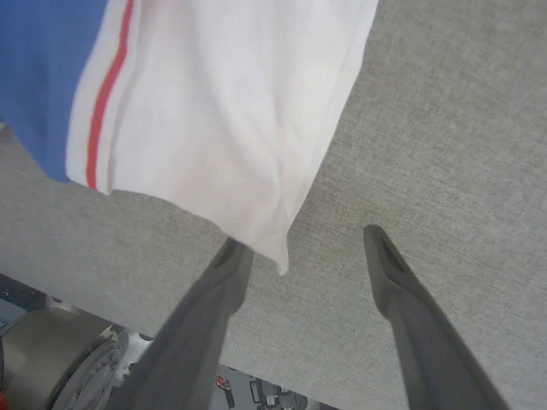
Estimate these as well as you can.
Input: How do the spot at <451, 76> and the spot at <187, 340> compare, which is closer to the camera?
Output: The spot at <187, 340>.
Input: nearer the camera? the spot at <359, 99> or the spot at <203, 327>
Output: The spot at <203, 327>.
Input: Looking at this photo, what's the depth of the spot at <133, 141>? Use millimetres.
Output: About 121 mm.
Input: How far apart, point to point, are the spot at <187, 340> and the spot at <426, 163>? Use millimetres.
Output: About 100 mm.
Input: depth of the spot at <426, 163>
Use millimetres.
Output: About 105 mm.
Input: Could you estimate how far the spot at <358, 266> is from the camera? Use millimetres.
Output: About 123 mm.
